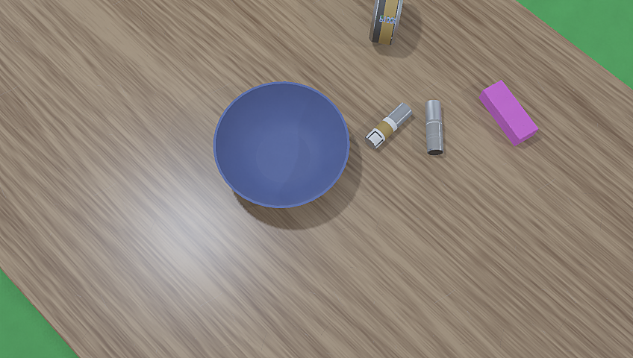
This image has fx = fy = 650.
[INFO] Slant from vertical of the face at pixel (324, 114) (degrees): 32°
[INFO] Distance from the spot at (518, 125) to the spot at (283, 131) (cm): 30.3 cm
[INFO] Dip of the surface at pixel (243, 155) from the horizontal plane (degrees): 38°
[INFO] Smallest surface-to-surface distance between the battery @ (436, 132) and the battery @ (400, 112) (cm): 1.7 cm
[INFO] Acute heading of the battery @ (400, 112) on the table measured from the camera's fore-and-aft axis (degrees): 44°
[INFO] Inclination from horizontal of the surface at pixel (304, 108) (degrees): 52°
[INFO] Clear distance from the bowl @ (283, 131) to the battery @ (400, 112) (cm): 3.8 cm
